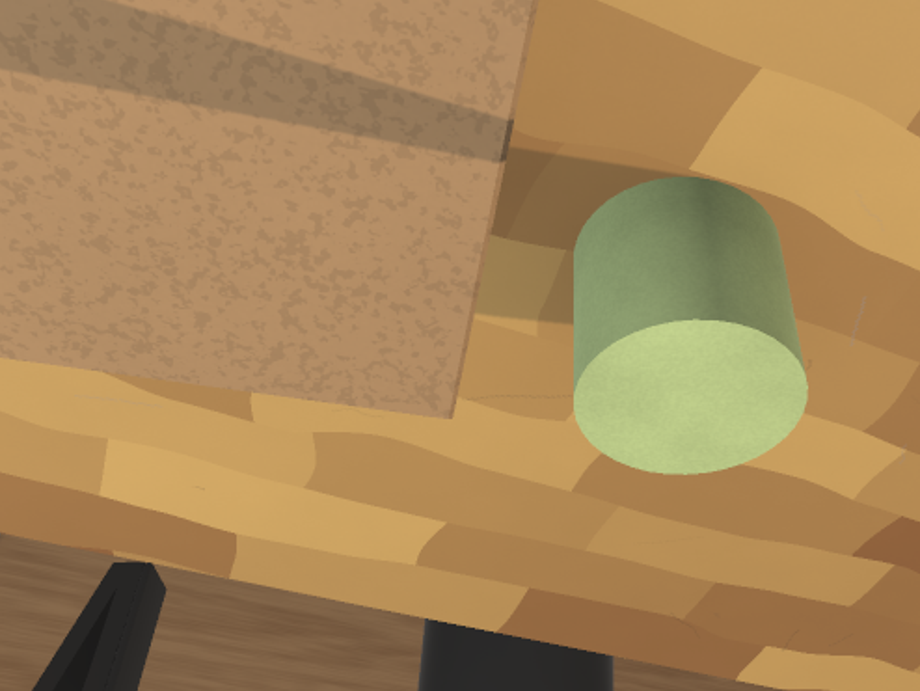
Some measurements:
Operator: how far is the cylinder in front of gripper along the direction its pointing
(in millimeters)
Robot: 70 mm
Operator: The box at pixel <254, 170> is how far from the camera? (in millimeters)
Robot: 138 mm
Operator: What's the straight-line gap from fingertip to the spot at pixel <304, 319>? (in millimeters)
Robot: 70 mm
